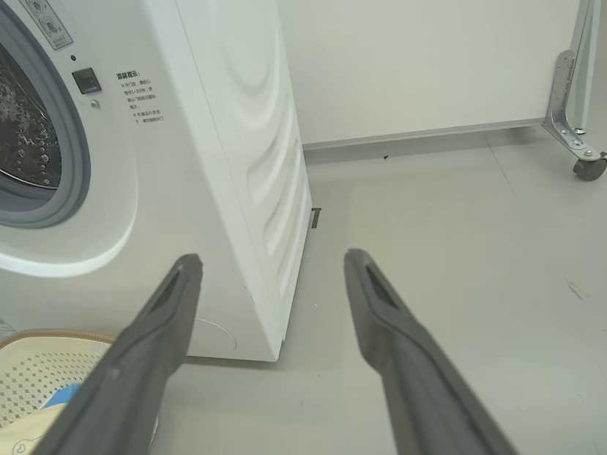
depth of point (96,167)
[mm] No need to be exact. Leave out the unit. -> 394
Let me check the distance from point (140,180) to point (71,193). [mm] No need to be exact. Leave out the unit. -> 122
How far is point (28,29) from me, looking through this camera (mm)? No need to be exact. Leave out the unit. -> 304
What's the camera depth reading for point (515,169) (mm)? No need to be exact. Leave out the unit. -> 909
